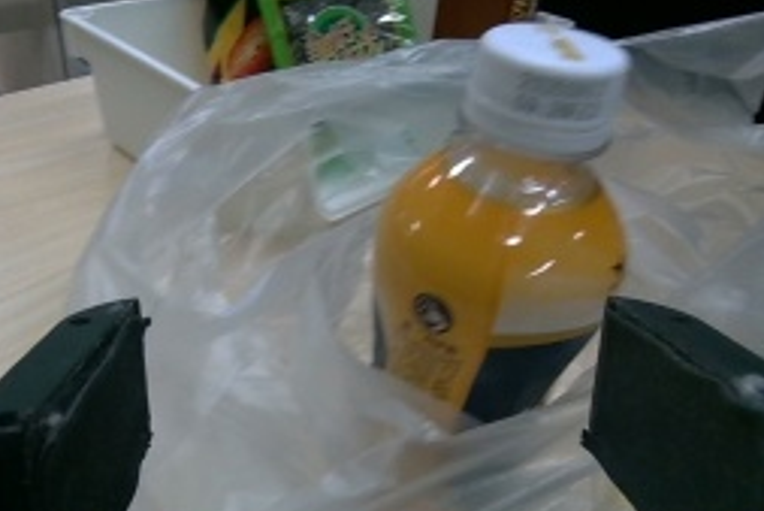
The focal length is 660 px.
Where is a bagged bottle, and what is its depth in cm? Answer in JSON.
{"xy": [502, 231], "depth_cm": 13.6}
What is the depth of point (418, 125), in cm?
25.3
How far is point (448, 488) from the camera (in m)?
0.148
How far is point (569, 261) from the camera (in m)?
0.136
